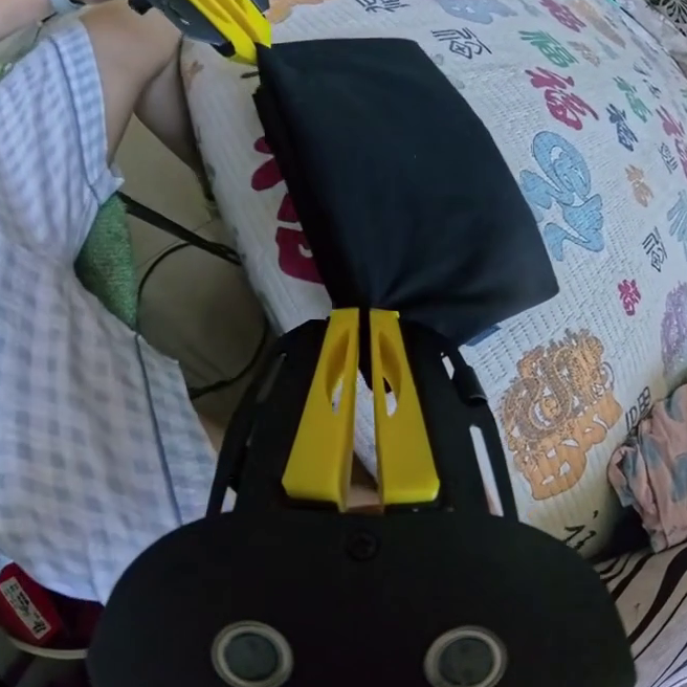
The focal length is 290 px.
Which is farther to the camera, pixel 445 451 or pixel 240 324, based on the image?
pixel 240 324

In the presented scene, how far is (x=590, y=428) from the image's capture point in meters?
0.250

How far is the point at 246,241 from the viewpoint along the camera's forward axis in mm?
257

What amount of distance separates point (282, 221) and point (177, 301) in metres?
0.613

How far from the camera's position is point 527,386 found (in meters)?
0.243

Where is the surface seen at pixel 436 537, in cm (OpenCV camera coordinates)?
(1.7, 3.7, 4.7)

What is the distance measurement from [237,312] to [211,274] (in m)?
0.124

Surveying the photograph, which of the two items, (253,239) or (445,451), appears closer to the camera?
(445,451)

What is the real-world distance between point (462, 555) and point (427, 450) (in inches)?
1.07

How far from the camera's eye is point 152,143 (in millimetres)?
699

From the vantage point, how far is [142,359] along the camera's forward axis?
0.206m

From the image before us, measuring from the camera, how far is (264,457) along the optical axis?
6.9cm

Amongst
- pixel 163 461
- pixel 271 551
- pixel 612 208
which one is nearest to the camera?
pixel 271 551

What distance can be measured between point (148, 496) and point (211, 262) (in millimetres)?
695

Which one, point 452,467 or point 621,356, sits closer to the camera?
point 452,467

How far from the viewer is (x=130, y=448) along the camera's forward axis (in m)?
0.146

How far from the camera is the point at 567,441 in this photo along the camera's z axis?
0.815 ft

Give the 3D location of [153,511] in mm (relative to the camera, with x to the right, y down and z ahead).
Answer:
(-107, 95, 131)

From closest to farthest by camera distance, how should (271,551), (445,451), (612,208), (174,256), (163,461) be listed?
(271,551) < (445,451) < (163,461) < (612,208) < (174,256)

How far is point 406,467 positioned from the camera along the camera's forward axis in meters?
0.065

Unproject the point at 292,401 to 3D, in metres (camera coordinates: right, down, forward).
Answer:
(-0.014, 0.016, 0.082)

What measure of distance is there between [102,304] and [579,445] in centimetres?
48.9

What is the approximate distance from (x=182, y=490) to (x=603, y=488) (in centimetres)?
45.4
